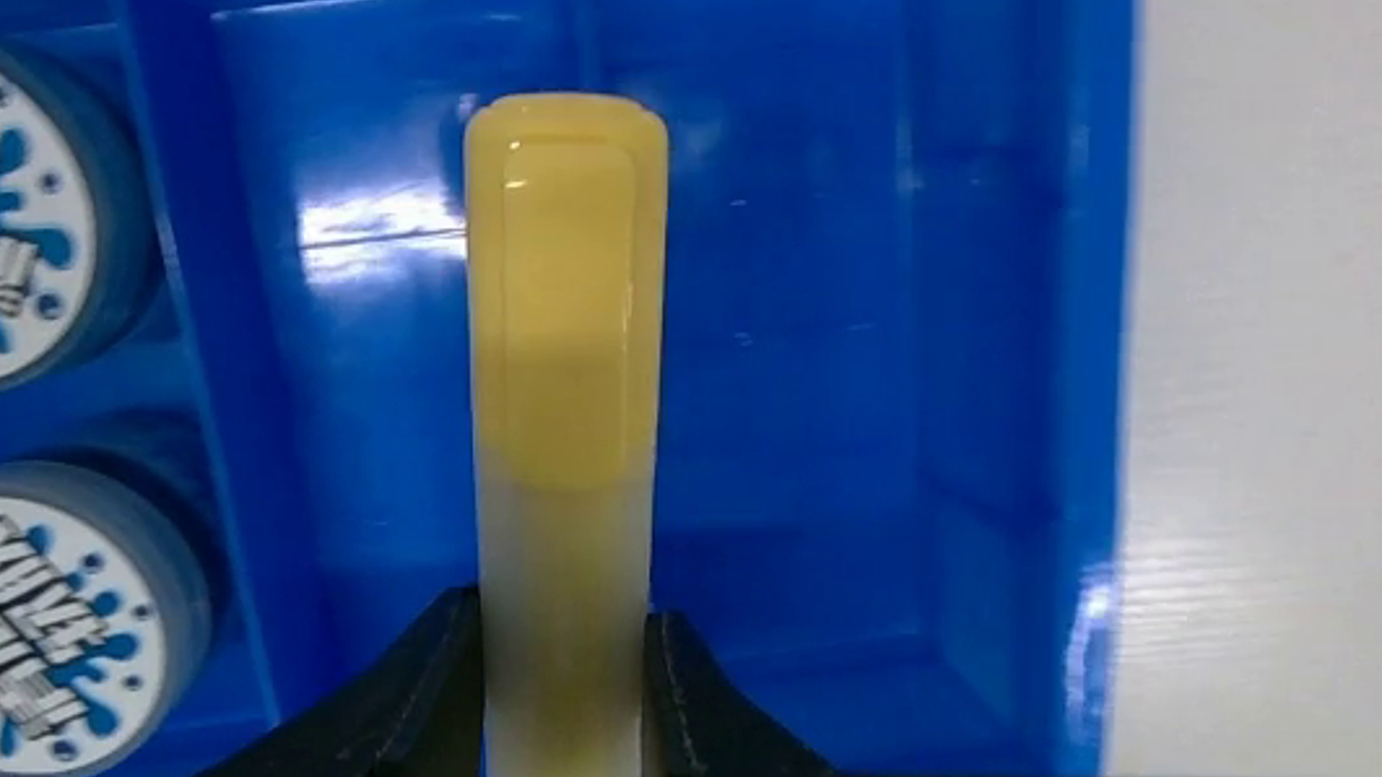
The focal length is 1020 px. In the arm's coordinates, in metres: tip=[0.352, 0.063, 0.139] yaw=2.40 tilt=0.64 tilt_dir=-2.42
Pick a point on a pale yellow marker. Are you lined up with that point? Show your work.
Pale yellow marker: pixel (562, 471)
Where the gripper would land if lowered vertically: (563, 622)
Offset right in the image ~ 0.000 m
Offset up in the image ~ 0.025 m
Image right, in the arm's axes = (cos(yaw), sin(yaw)) = (cos(2.40), sin(2.40)) = (-0.737, 0.675)
Image up, in the arm's axes = (-sin(yaw), cos(yaw)) = (-0.675, -0.737)
Move = offset right * image right + offset up * image up = 0.000 * (-0.737, 0.675) + 0.025 * (-0.675, -0.737) = (-0.017, -0.018) m
Goal = tip + move = (0.352, 0.063) + (-0.017, -0.018) = (0.335, 0.045) m
Distance to move = sqrt((-0.017)**2 + (-0.018)**2) = 0.025 m
Lined up (within 0.02 m)? 0.025 >= 0.02, so no
